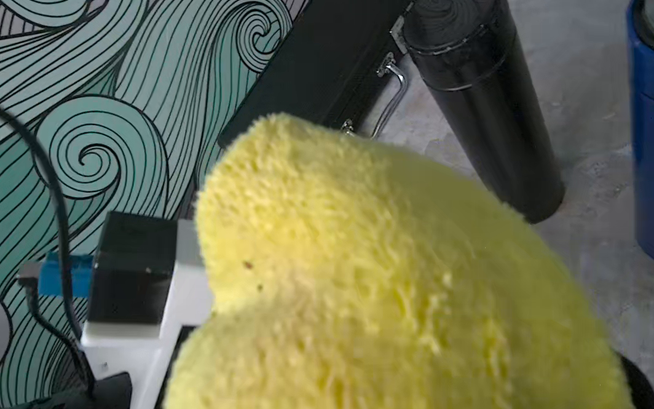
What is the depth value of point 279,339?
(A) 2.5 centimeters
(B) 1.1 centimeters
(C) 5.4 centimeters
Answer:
(C)
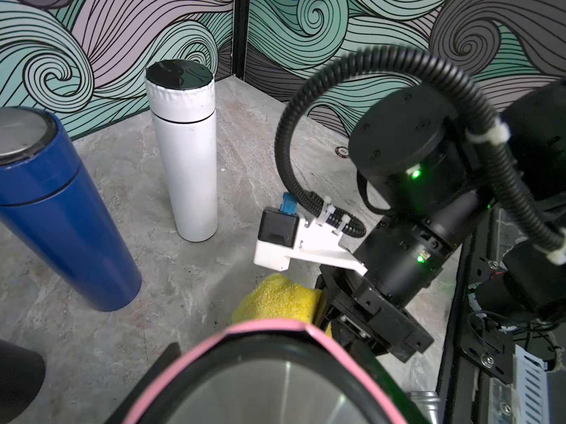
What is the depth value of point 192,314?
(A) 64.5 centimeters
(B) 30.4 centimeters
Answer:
(B)
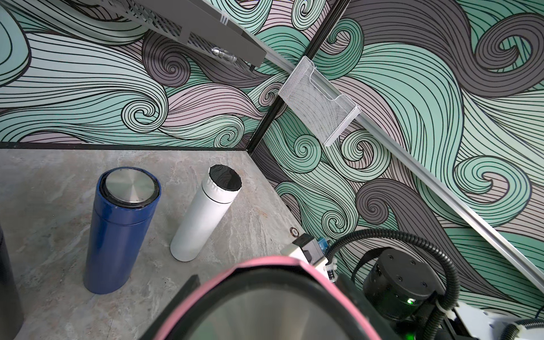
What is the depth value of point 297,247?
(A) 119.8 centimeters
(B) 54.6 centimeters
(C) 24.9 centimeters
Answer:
(C)
